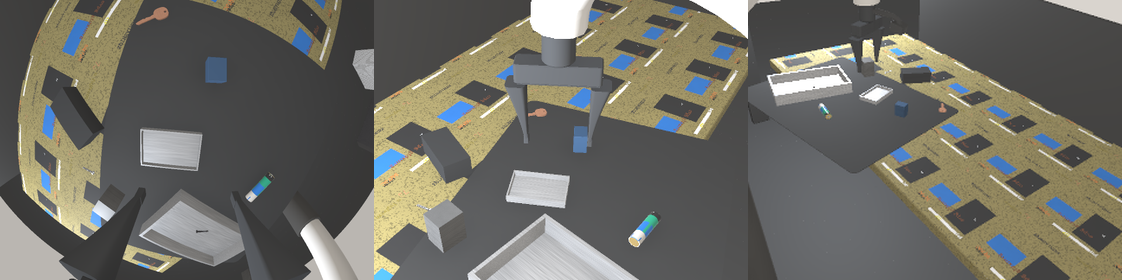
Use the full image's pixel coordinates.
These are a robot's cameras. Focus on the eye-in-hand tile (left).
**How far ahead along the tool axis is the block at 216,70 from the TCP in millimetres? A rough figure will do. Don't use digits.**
seventy-two millimetres

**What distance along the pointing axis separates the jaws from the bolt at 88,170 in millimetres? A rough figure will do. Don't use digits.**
one hundred four millimetres

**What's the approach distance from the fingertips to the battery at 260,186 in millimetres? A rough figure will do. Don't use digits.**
ninety-seven millimetres

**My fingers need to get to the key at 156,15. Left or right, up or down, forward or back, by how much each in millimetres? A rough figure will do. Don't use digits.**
left: fifty-one millimetres, up: two hundred twenty-six millimetres and forward: one hundred two millimetres

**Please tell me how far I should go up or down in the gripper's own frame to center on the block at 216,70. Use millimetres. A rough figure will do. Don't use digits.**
up: one hundred twenty-seven millimetres

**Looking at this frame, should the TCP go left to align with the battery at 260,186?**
no

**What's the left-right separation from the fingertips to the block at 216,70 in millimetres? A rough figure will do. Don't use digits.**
right: thirty-three millimetres

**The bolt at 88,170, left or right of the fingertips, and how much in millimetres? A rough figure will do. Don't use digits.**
left: two hundred three millimetres

